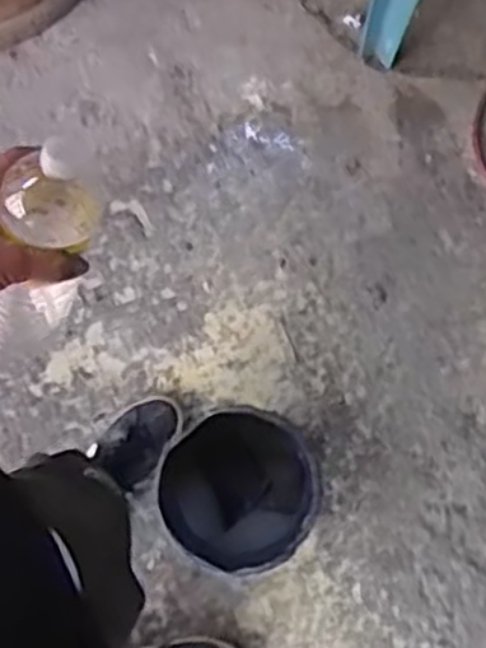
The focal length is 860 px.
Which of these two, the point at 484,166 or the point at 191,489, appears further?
the point at 484,166

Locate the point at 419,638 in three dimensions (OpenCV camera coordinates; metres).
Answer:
(0.270, 0.471, 1.416)

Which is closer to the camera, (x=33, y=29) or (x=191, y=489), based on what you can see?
(x=191, y=489)

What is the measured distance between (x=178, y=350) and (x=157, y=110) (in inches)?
16.81

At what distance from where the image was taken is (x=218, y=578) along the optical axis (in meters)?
1.433

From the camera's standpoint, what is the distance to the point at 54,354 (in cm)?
145.4

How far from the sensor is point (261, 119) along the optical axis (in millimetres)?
1518

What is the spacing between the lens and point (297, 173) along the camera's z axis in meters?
1.478

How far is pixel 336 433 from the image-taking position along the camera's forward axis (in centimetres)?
144.5

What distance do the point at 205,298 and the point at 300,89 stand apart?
408 millimetres

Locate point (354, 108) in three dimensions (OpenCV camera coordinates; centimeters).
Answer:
(20.0, -38.4, 150.5)

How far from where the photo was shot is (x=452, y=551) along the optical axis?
56.10 inches

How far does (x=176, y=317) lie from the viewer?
1.468 m

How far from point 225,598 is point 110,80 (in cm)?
90.5

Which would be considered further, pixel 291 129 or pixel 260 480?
pixel 291 129

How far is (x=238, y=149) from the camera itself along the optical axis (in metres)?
1.467

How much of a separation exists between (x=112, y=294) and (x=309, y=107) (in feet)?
1.570

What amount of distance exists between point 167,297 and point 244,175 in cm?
24.7

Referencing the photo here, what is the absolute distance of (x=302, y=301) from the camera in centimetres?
147.8

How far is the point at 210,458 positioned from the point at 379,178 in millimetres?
585

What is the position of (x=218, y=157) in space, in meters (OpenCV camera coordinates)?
(-0.043, -0.288, 1.468)
